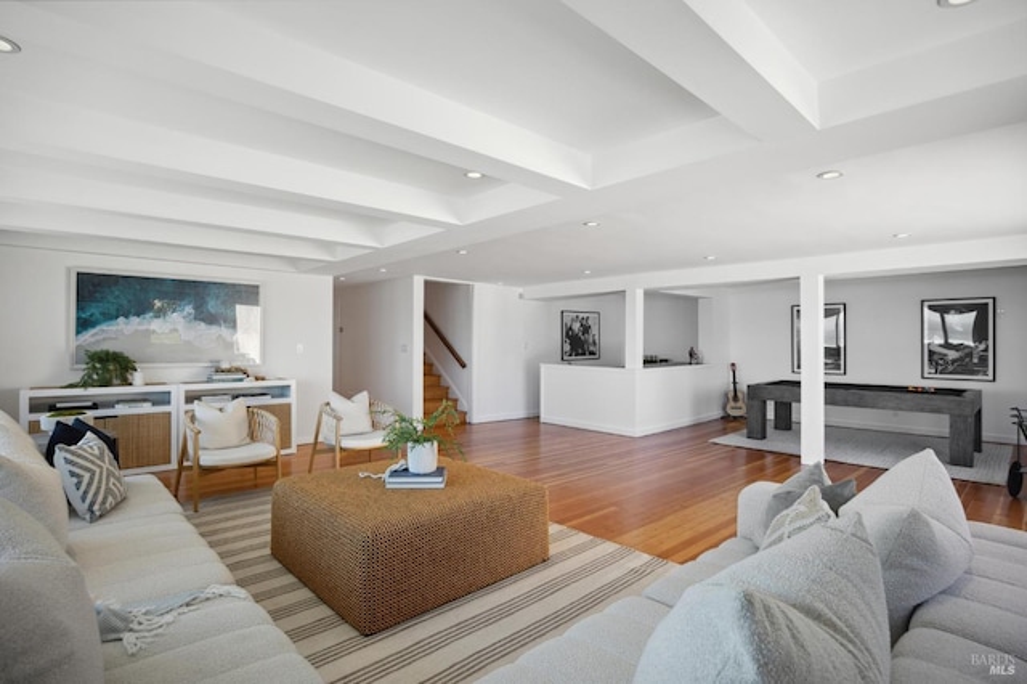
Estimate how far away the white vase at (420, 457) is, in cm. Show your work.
Endpoints: (422, 442), (422, 474)
Real size ≈ 19.0 cm
Size in the image = 474 - 442 = 32 px
Focal length ≈ 530 px
Depth = focal length · real size / size in the image = 530 · 19.0 / 32 = 314.7 cm
